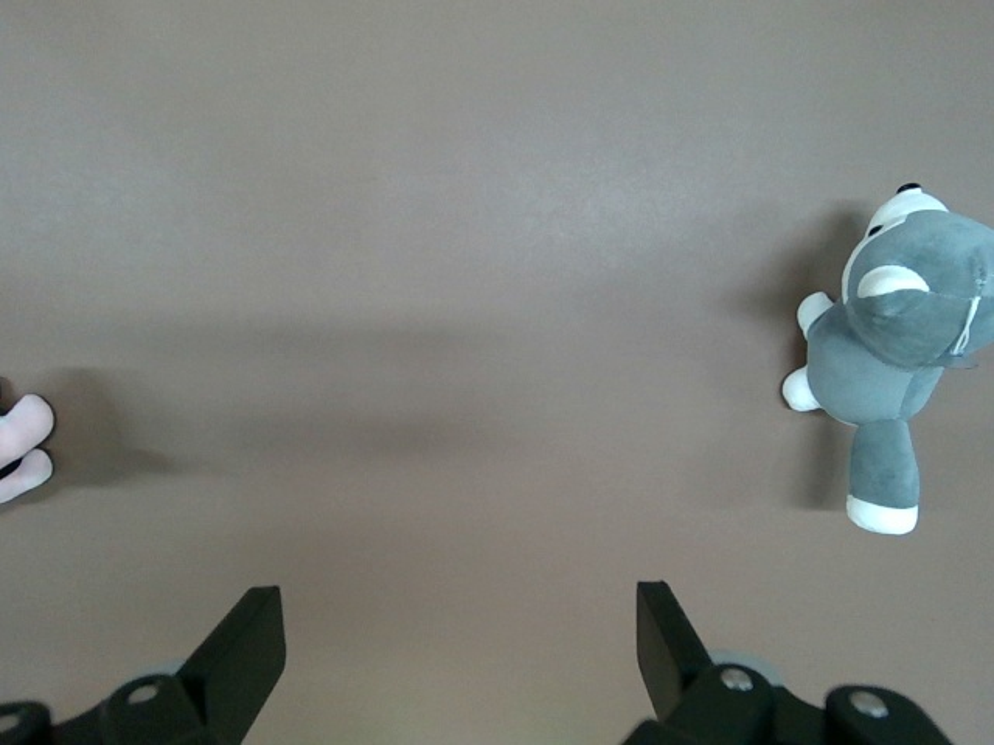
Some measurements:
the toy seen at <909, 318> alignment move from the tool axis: Right: 11.6 inches, up: 2.7 inches
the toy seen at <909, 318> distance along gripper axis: 10.0 inches
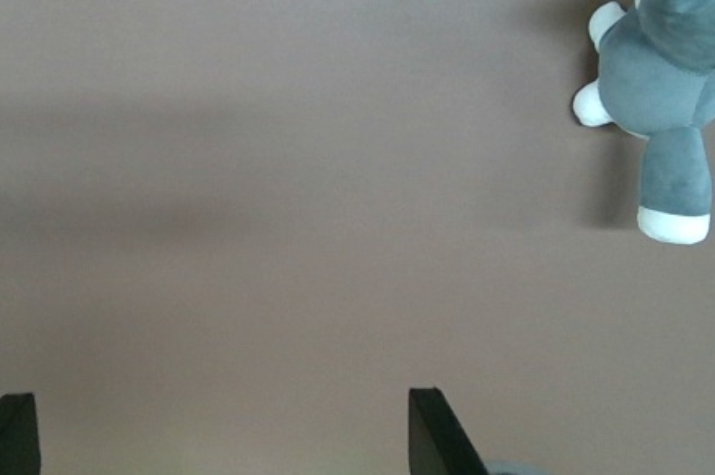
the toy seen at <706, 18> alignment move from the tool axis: Right: 12.3 inches, up: 5.2 inches
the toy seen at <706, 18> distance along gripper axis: 10.8 inches
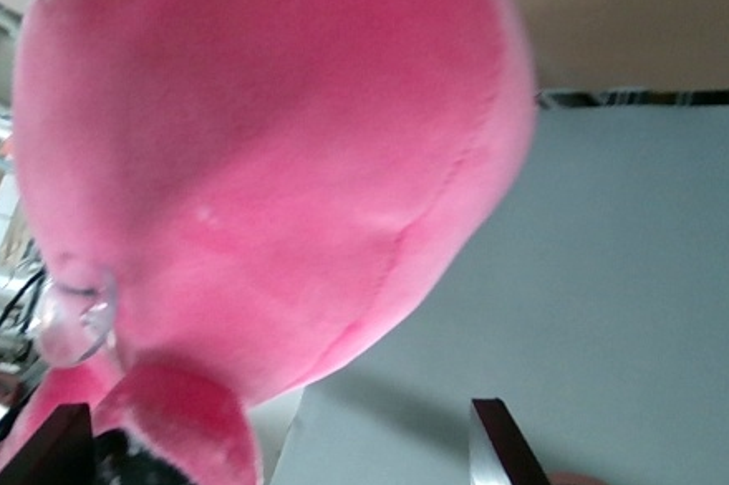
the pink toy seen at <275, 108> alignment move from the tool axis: Left: 0.2 inches, up: 3.0 inches
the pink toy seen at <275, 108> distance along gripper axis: 2.3 inches
